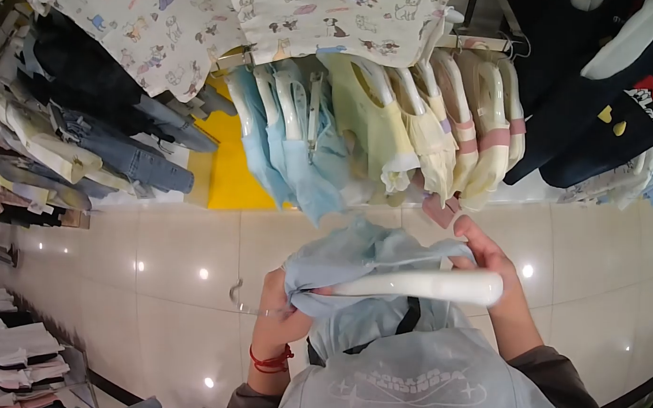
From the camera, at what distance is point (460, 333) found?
0.288m

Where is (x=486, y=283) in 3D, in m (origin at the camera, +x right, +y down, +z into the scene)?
(0.162, 0.082, 0.256)

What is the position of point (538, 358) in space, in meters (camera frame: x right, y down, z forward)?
(0.274, 0.205, 0.264)

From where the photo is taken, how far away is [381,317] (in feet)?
1.427

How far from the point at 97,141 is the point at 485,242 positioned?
2.262 ft

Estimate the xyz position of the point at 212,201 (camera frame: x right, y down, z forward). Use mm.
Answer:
(-581, -13, 1409)

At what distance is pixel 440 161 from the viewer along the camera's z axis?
47.7 cm

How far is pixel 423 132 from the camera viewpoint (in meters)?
0.461

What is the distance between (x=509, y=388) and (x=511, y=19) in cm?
53.8

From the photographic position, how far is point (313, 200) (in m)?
0.596

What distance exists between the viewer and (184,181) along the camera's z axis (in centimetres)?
69.1

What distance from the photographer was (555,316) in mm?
1097

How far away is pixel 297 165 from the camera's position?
51.0 centimetres

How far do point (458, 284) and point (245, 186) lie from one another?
1.267m

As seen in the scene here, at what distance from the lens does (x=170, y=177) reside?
25.52 inches

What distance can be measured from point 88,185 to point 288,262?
3.849 feet
